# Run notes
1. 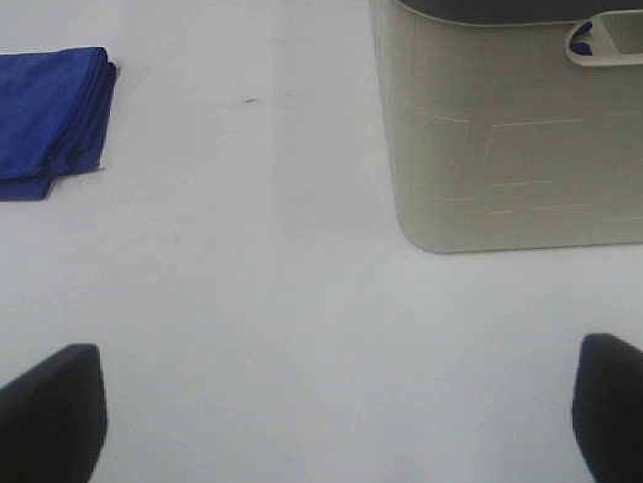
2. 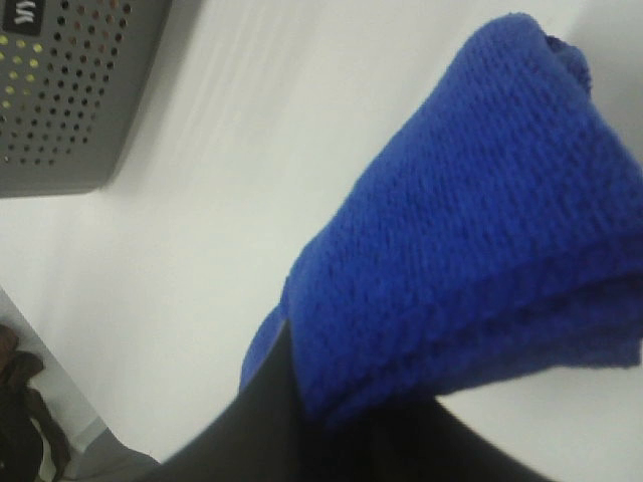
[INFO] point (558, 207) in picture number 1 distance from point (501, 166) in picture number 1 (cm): 6.3
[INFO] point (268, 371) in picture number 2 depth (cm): 9.1
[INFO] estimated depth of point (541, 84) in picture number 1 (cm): 29.9
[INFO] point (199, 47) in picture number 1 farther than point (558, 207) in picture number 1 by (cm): 20.6
